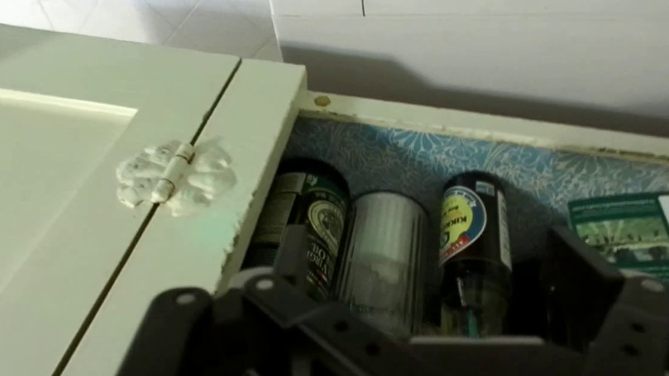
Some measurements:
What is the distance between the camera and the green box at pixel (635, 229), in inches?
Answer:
12 inches.
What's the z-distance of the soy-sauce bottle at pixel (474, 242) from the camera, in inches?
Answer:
11 inches.
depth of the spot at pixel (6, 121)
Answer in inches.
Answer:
11 inches.
